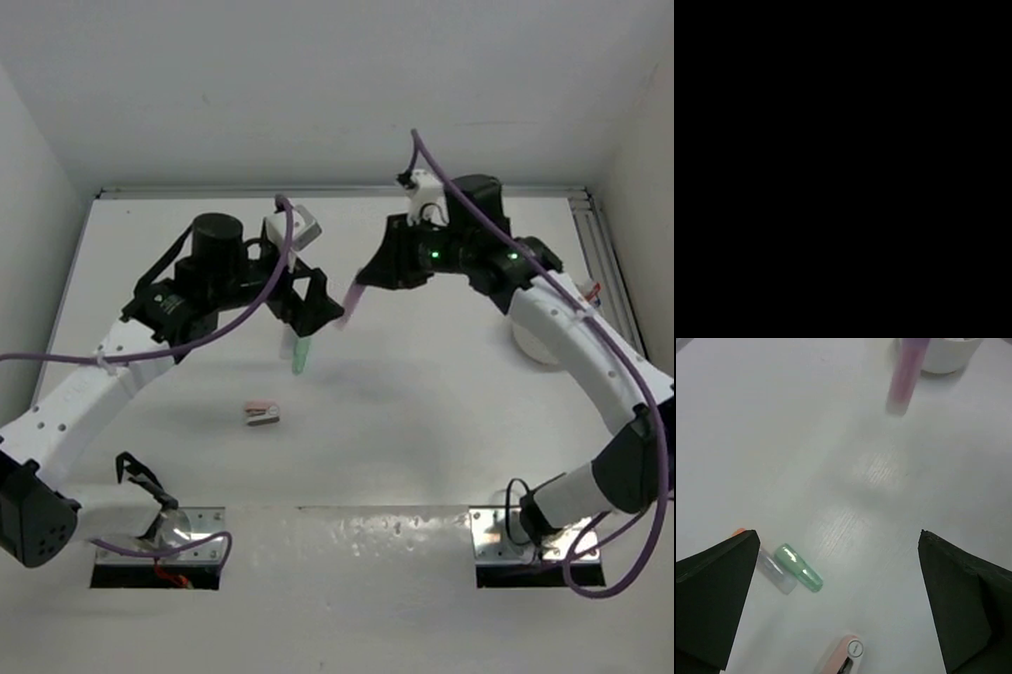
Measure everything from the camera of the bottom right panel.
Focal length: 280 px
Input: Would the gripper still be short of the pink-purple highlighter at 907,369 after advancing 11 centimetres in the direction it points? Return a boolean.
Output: true
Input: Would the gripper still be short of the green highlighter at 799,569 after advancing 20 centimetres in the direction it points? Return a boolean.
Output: false
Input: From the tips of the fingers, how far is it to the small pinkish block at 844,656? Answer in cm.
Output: 28.9 centimetres
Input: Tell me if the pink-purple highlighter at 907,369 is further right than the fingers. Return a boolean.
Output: true
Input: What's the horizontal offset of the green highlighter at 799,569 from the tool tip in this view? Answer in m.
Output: 0.064 metres left
